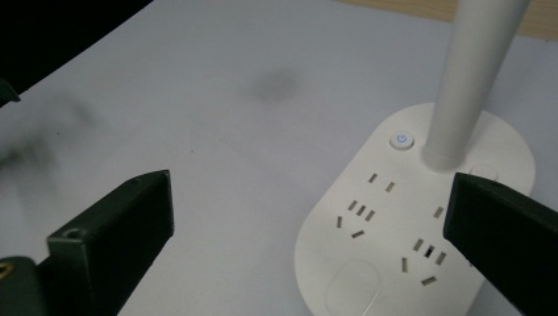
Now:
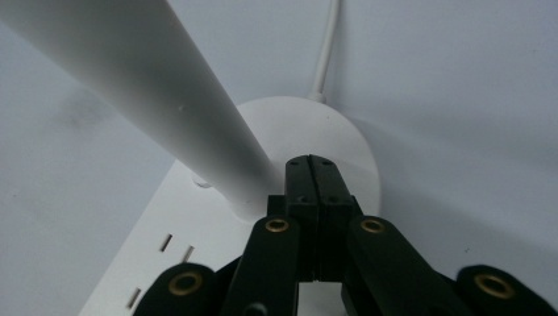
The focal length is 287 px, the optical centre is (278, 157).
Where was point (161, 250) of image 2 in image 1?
[369, 182]
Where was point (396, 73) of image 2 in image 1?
[538, 104]
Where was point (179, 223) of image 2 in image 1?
[382, 168]
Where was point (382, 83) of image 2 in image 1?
[524, 110]
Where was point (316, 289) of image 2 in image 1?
hidden
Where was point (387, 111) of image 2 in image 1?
[528, 129]
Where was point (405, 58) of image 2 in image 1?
[547, 95]
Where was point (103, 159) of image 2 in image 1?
[290, 126]
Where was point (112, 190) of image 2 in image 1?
[299, 147]
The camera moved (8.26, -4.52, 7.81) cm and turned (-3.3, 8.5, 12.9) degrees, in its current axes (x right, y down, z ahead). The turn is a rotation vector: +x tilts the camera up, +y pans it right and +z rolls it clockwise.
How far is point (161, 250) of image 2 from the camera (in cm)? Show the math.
Same point in image 1: (369, 182)
Lens distortion: small
Corrected for the turn = (369, 182) rotated by (3.3, -8.5, -12.9) degrees = (325, 149)
Shift in x = 325 − 161 = 164 px
Pixels from centre = 325 − 278 = 47 px
Depth = (focal length × move right − pixels from centre × move ahead) ÷ shift = (287 × 8.26 − 47 × 7.81) ÷ 164 = (2370.62 − 367.07) ÷ 164 = 2003.55 ÷ 164 = 12.2 cm
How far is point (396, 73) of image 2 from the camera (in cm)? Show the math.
Same point in image 1: (538, 104)
Lens distortion: small
Corrected for the turn = (538, 104) rotated by (3.3, -8.5, -12.9) degrees = (455, 46)
Shift in x = 455 − 396 = 59 px
Pixels from centre = 455 − 278 = 177 px
Depth = (focal length × move right − pixels from centre × move ahead) ÷ shift = (287 × 8.26 − 177 × 7.81) ÷ 59 = (2370.62 − 1382.37) ÷ 59 = 988.25 ÷ 59 = 16.8 cm
